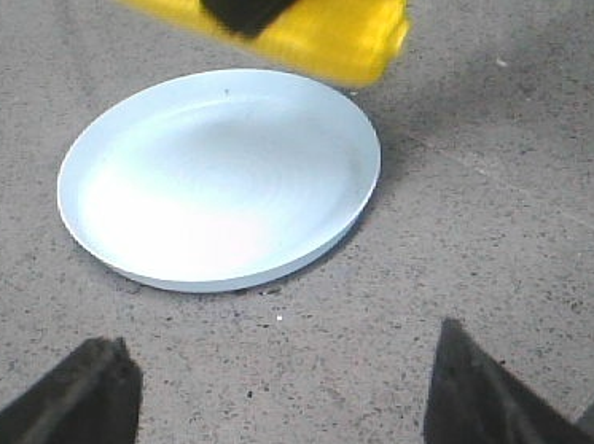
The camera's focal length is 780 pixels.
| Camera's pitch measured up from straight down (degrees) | 46 |
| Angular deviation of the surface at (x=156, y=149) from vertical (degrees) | 86 |
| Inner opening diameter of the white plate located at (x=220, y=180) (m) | 0.175 |
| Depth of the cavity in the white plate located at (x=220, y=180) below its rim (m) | 0.016 |
